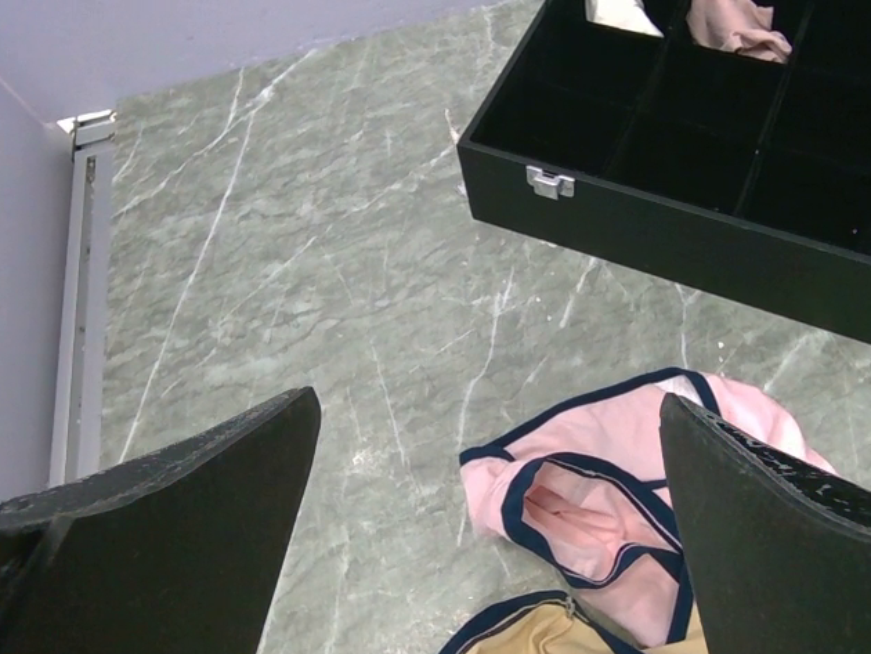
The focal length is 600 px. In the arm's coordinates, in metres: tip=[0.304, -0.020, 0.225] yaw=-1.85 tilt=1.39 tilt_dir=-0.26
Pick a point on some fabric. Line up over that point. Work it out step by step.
Fabric: at (734, 33)
Spot straight below the gripper: (525, 524)
Offset right in the picture ≈ 0.151 m
Offset up in the picture ≈ 0.340 m
Picture right, in the arm's axes = (cos(yaw), sin(yaw)) = (cos(-1.85), sin(-1.85)) = (-0.276, -0.961)
Picture up, in the arm's axes = (-sin(yaw), cos(yaw)) = (0.961, -0.276)
Move = offset right · picture right + offset up · picture up = 0.151 · (-0.276, -0.961) + 0.340 · (0.961, -0.276) = (0.285, -0.239) m
Goal = tip + move = (0.304, -0.020) + (0.285, -0.239) = (0.589, -0.259) m
Length of the move = √(0.285² + (-0.239)²) = 0.372 m
Lined up before the move (within 0.02 m)? 0.372 ≥ 0.02, so no
